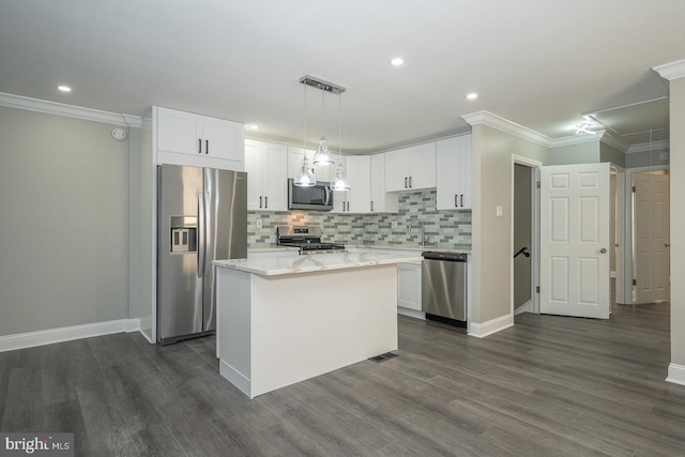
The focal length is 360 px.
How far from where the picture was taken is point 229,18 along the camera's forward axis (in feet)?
7.13

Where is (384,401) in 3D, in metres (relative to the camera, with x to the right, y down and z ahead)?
(0.29, 1.19, 2.50)

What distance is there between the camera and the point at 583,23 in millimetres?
2217

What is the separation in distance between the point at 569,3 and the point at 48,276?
16.1ft

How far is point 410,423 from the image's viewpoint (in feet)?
7.32

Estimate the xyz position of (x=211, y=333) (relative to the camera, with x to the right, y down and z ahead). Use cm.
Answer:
(-146, 117, 406)

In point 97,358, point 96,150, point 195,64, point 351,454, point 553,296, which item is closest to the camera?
point 351,454

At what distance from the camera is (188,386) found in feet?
8.95

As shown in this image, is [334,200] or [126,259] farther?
[334,200]

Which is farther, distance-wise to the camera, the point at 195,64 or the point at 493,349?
the point at 493,349

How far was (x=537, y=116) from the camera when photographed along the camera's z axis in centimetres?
406

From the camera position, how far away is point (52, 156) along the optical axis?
375cm

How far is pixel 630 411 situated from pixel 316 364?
85.2 inches

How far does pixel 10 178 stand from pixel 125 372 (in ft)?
7.48

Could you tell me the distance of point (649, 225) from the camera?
18.3ft

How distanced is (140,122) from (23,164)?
1174mm

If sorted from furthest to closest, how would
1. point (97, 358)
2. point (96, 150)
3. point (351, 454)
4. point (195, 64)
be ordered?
1. point (96, 150)
2. point (97, 358)
3. point (195, 64)
4. point (351, 454)

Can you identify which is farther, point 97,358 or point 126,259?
point 126,259

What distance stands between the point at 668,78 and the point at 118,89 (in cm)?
459

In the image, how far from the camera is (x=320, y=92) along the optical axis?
3.36 metres

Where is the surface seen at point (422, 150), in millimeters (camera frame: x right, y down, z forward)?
(1103, -1081, 5043)

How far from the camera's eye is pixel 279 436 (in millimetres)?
2098

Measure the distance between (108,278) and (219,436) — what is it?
2.82 m
